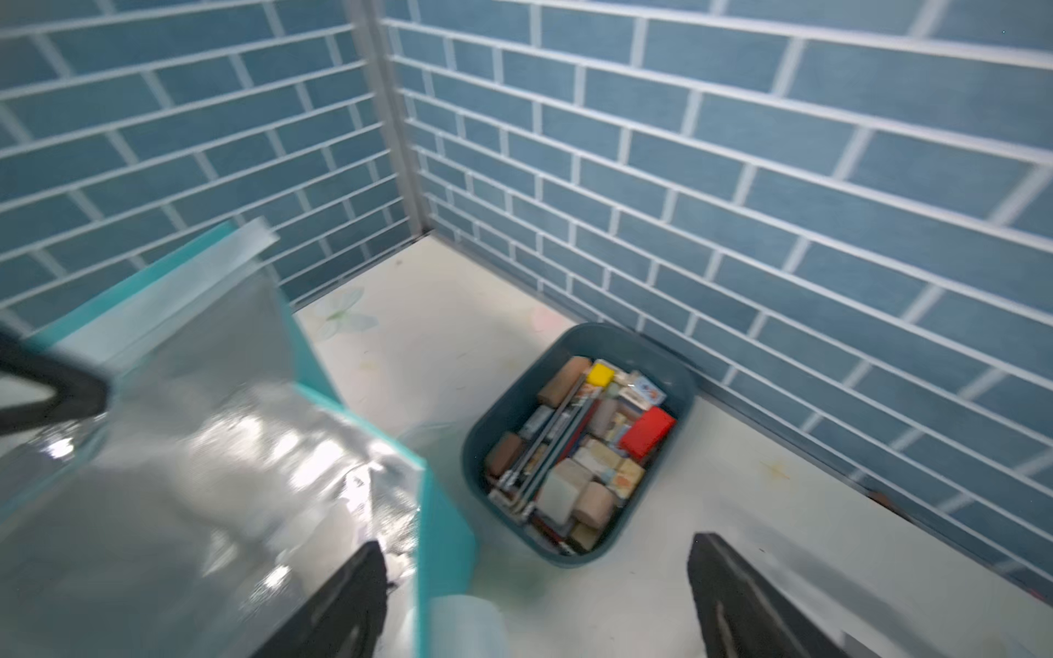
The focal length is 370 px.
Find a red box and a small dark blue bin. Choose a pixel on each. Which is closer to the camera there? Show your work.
Red box: pixel (652, 426), depth ~ 41.1 cm
Small dark blue bin: pixel (598, 341), depth ~ 47.7 cm
Depths: 41.1 < 47.7
Closer: red box
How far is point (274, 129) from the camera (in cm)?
54.0
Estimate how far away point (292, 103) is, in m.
0.542
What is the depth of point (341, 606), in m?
0.072
